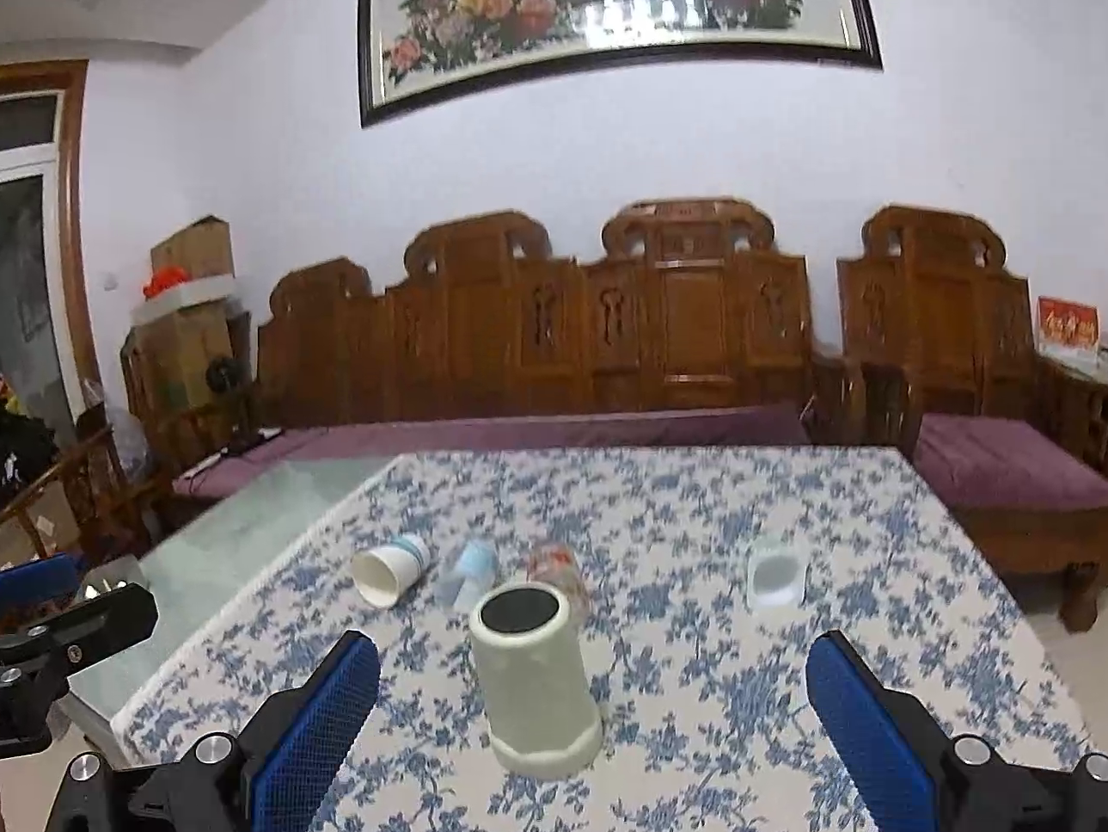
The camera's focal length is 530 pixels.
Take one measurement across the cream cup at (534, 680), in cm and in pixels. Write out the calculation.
Actual size ≈ 7.2 cm
Opposite edges: (482, 692), (585, 670)
Apparent size = √((585 − 482)² + (692 − 670)²) = 105 px
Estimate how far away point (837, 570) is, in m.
0.566
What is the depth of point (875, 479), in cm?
77.1
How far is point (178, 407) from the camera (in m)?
1.618
